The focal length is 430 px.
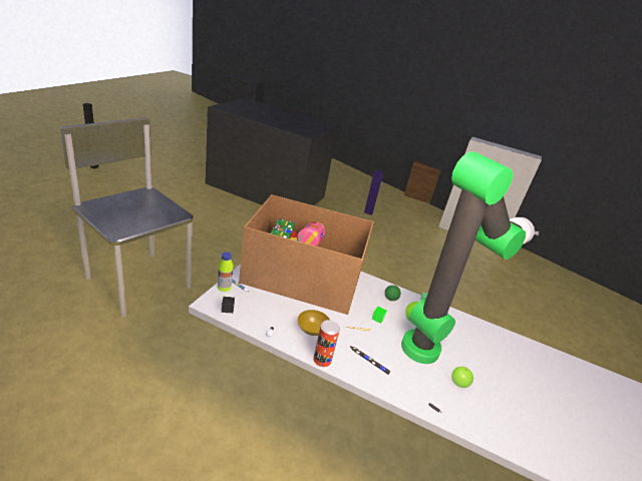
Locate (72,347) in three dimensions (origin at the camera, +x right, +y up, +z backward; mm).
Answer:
(-1131, -487, -1949)

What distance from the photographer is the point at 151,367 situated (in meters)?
1.929

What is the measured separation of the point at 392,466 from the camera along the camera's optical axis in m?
1.722

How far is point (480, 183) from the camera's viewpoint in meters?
0.943

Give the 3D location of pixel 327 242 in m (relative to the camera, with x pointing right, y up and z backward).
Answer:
(0.024, -0.006, -1.575)

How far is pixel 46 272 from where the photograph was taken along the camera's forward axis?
2338mm

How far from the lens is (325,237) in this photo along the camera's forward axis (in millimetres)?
1569

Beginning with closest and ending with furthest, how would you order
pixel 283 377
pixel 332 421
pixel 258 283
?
pixel 258 283
pixel 332 421
pixel 283 377

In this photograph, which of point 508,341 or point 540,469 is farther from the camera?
point 508,341

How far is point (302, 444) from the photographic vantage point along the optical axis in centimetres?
173.7

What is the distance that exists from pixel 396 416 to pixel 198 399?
0.880 m

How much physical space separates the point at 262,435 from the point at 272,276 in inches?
30.32

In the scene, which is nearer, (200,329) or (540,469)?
(540,469)

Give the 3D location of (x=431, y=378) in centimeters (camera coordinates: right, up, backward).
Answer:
(31.6, -39.3, -121.9)

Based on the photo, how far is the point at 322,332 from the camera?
1125mm

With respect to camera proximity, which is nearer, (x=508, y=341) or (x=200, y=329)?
(x=508, y=341)

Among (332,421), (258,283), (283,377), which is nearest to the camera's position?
(258,283)

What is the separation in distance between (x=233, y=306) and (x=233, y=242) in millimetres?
1651

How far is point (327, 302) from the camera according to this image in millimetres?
1383

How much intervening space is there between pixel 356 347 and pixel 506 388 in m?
0.444

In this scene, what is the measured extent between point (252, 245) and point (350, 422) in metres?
0.996

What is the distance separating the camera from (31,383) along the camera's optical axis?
1.763 metres

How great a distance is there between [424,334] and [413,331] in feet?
0.303
